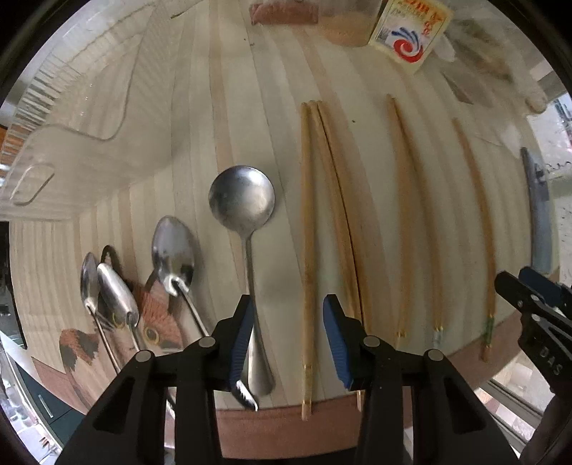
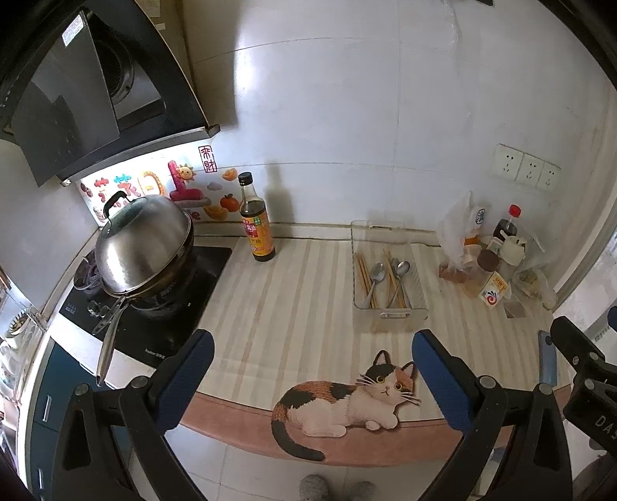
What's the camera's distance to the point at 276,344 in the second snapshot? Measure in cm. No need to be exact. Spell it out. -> Forty-six centimetres
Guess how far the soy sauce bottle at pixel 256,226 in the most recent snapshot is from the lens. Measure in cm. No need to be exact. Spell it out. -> Fifty-four centimetres
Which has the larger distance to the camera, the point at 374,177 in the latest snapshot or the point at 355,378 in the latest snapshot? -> The point at 374,177 in the latest snapshot
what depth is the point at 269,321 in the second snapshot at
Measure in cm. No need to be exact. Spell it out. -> Fifty centimetres
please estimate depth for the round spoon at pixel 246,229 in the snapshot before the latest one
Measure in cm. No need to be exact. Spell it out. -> Fifteen centimetres
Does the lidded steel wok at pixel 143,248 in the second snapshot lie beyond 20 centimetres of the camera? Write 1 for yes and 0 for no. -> 1
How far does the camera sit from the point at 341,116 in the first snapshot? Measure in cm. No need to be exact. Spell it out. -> Fifteen centimetres
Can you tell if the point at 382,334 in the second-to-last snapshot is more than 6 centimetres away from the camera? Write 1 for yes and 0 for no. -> 1
